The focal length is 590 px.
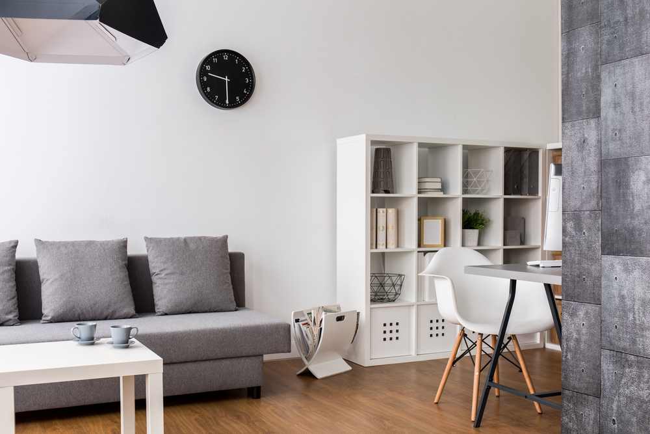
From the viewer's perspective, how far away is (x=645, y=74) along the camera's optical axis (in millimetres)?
1970

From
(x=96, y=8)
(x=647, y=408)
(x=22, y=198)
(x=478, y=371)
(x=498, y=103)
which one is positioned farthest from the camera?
(x=498, y=103)

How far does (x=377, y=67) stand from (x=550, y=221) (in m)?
2.18

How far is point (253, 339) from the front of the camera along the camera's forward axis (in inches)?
127

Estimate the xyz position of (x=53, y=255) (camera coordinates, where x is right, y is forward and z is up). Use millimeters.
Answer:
(-1508, 3299, -213)

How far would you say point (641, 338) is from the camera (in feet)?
6.48

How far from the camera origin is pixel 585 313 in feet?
7.16

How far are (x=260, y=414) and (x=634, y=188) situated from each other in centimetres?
199

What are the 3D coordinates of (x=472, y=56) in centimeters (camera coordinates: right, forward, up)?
(120, 486, 131)

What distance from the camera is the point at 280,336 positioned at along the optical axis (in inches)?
129

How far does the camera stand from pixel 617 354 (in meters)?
2.05

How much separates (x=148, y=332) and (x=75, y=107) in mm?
1531

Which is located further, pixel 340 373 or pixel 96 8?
pixel 340 373

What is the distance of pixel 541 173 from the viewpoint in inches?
182

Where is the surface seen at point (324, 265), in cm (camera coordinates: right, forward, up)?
(0, 433, -35)

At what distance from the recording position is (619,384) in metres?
2.04

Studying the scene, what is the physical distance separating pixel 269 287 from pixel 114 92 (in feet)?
5.36

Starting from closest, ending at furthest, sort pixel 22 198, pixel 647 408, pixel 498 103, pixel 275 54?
pixel 647 408
pixel 22 198
pixel 275 54
pixel 498 103

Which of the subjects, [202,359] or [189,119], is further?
[189,119]

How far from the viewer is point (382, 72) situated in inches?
177

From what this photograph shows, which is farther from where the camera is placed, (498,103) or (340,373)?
(498,103)

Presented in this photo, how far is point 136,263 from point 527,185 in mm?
2941

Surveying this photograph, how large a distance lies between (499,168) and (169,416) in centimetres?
291
